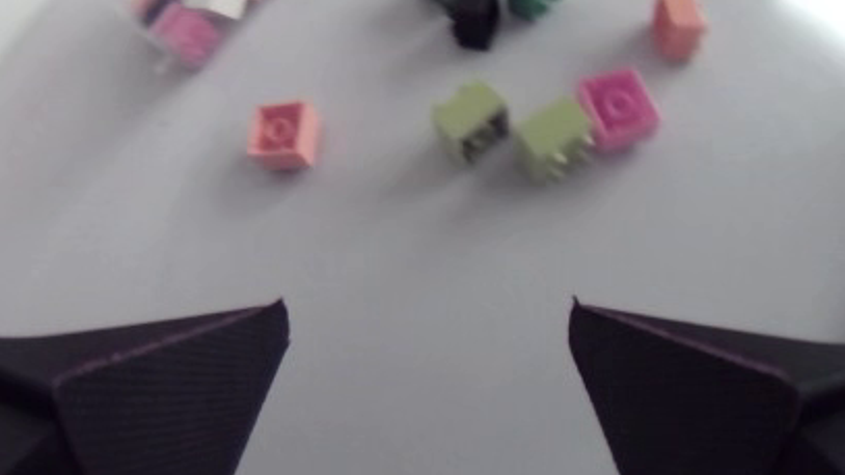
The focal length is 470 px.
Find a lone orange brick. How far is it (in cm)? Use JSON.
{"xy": [283, 135], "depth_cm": 24.3}
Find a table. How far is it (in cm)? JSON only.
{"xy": [407, 208], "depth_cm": 23.4}
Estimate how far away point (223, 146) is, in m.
0.28
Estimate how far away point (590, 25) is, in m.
0.25
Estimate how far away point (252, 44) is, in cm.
30.5
